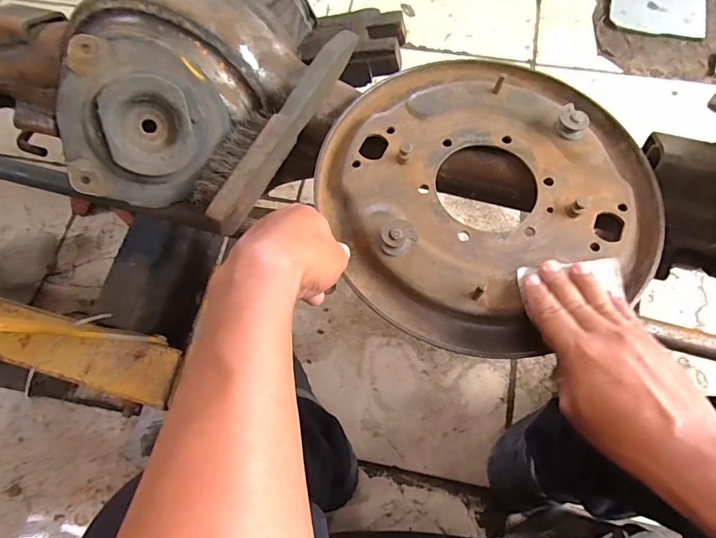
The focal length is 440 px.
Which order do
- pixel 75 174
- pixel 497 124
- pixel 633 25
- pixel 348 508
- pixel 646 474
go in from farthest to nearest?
1. pixel 633 25
2. pixel 348 508
3. pixel 497 124
4. pixel 75 174
5. pixel 646 474

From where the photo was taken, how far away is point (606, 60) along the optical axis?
0.886 meters

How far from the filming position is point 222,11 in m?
0.419

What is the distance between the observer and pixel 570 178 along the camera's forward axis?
1.327ft

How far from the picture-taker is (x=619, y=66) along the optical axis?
0.880 metres

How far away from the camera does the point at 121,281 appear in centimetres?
59.3

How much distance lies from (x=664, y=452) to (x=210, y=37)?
46.8 centimetres

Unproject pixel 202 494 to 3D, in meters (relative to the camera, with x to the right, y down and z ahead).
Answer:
(-0.062, 0.091, 0.179)

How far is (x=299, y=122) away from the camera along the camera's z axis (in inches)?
16.29

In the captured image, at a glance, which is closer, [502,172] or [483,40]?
[502,172]

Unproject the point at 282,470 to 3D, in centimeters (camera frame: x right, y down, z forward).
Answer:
(-3.4, 9.2, 20.4)

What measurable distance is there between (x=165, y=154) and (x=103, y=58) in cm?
8.6

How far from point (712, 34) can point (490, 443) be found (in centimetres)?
94.1

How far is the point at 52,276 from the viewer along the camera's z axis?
770mm

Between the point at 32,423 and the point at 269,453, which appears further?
the point at 32,423

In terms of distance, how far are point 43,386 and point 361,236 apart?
0.633 meters

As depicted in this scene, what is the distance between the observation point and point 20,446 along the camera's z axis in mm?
674

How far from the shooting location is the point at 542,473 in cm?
54.9

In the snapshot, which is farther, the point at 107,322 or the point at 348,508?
the point at 348,508

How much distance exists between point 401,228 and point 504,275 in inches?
3.65

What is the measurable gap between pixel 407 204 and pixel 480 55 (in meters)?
0.680

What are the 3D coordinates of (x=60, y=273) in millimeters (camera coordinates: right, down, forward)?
(-516, 7, 775)

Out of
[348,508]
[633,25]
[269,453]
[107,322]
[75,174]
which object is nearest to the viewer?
[269,453]
